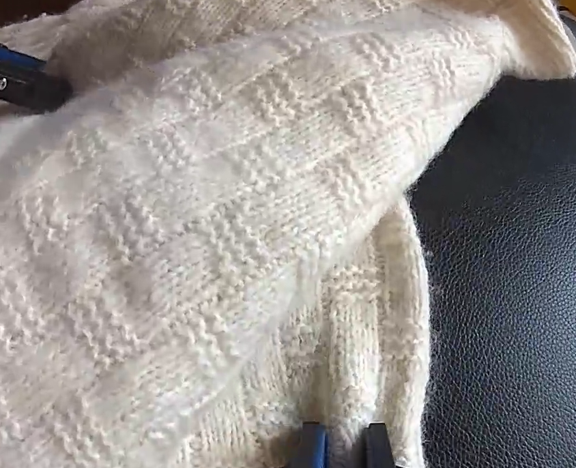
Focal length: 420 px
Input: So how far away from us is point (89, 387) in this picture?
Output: Maybe 8.7cm.
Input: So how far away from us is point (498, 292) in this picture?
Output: Maybe 14.8cm.
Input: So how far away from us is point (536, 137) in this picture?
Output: Maybe 20.2cm.
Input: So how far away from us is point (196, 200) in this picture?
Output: Maybe 10.5cm.
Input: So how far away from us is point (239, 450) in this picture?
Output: Maybe 10.2cm.
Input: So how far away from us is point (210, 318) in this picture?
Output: Maybe 10.0cm.
